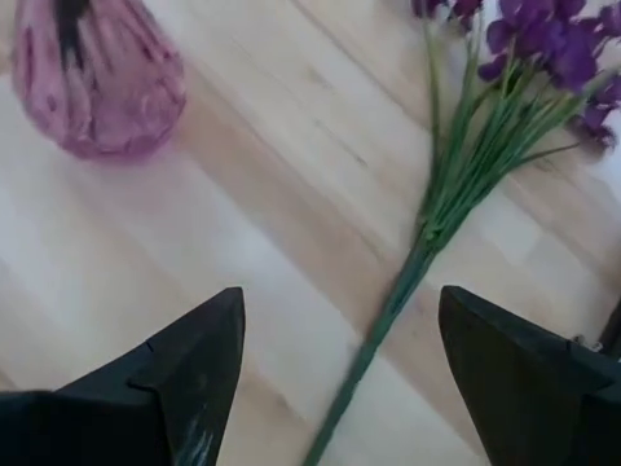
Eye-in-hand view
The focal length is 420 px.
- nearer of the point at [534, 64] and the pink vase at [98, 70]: pink vase at [98, 70]
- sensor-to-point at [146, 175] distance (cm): 19
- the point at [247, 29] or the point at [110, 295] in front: point at [110, 295]
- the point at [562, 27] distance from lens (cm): 22
